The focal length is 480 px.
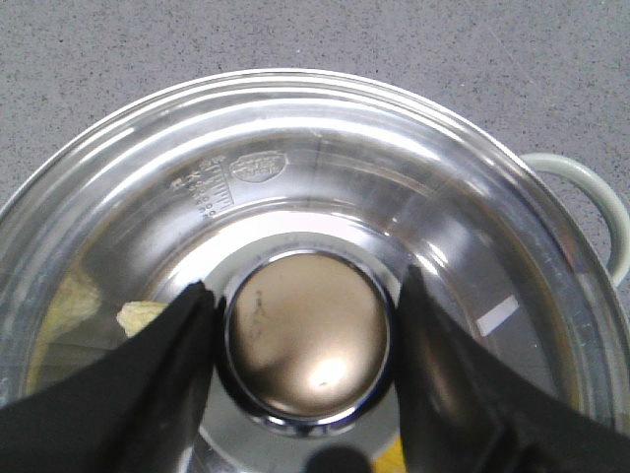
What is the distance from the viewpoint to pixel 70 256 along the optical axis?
19.1cm

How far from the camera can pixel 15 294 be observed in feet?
0.574

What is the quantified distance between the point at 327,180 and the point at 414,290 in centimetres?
13.3

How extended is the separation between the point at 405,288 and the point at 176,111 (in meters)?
0.134

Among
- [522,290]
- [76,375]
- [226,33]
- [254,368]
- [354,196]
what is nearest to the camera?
[76,375]

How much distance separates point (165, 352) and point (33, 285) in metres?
0.125

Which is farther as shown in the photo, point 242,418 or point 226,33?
point 226,33

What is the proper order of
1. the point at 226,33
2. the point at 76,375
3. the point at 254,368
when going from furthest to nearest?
1. the point at 226,33
2. the point at 254,368
3. the point at 76,375

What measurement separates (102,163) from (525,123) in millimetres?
311

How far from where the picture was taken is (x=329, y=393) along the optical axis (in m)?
0.107

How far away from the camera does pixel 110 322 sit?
22.3 centimetres

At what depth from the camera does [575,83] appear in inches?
15.49

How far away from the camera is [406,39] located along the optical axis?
40.8cm

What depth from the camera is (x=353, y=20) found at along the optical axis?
0.416 meters

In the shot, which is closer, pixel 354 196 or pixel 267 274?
pixel 267 274

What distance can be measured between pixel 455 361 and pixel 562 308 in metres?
0.126

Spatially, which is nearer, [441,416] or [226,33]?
[441,416]

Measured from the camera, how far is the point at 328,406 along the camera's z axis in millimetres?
106

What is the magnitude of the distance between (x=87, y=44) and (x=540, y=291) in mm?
382

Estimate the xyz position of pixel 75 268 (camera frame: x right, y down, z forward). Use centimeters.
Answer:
(-9.6, 2.1, 19.4)

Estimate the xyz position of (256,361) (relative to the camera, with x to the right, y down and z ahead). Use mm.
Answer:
(-13, 33, 109)

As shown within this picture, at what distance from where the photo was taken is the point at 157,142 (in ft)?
0.671

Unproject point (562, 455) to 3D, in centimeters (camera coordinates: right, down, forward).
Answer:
(3.1, 3.0, 6.0)
